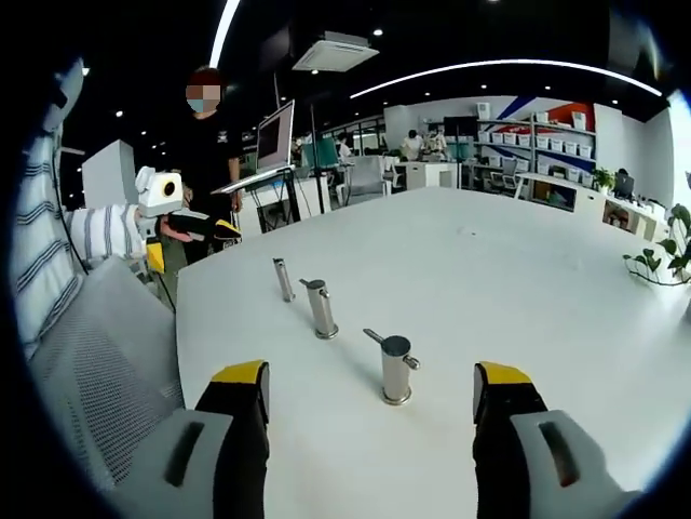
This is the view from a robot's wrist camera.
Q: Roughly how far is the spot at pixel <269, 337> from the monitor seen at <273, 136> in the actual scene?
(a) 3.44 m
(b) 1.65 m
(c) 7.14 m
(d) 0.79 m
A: d
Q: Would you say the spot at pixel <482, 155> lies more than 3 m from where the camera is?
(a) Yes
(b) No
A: a
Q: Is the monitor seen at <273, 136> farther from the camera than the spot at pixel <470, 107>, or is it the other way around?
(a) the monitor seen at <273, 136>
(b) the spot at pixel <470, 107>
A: b
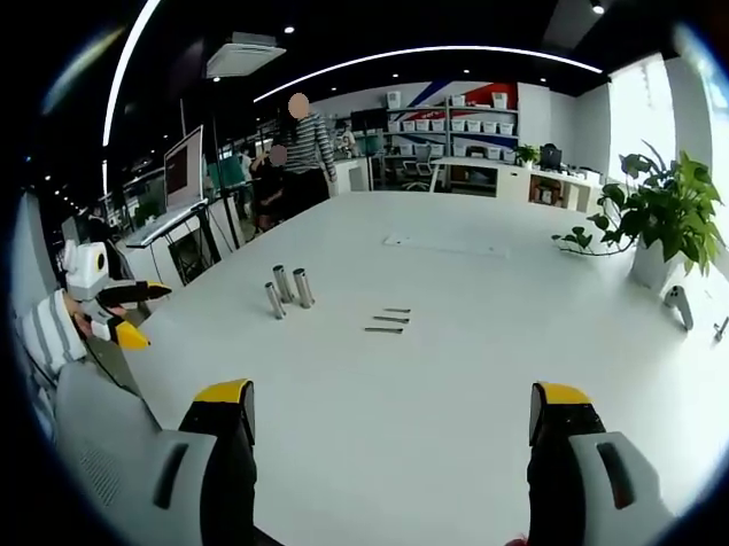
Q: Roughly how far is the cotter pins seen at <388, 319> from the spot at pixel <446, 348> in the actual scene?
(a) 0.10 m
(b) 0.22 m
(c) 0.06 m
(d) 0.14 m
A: a
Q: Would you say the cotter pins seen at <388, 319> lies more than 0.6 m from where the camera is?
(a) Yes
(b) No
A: b
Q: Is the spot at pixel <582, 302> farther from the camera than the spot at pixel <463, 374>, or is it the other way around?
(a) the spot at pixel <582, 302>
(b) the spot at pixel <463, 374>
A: a
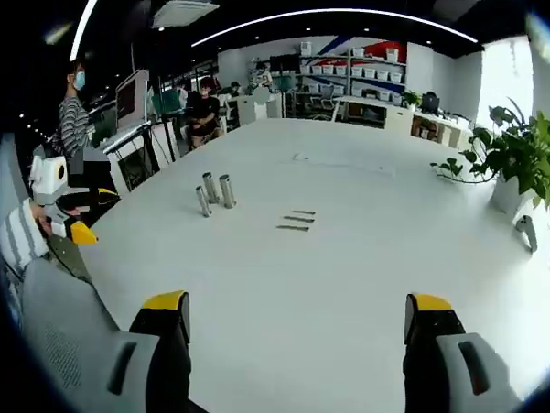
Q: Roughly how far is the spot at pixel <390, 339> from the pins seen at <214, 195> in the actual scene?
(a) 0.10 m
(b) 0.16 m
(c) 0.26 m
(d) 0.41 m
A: d
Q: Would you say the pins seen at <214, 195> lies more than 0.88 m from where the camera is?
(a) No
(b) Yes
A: a
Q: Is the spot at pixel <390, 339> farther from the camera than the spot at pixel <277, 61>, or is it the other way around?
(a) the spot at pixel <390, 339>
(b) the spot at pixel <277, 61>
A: b
